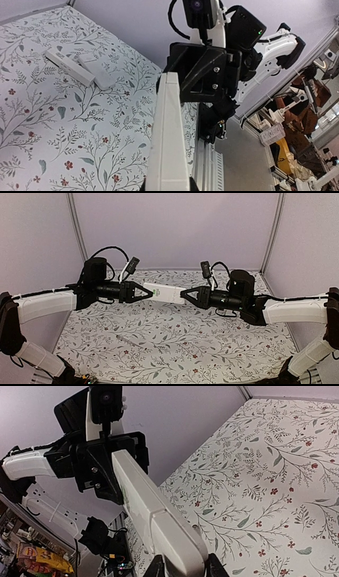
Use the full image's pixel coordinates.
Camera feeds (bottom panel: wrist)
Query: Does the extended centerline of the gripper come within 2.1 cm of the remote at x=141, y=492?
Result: No
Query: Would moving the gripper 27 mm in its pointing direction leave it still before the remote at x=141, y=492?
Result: Yes
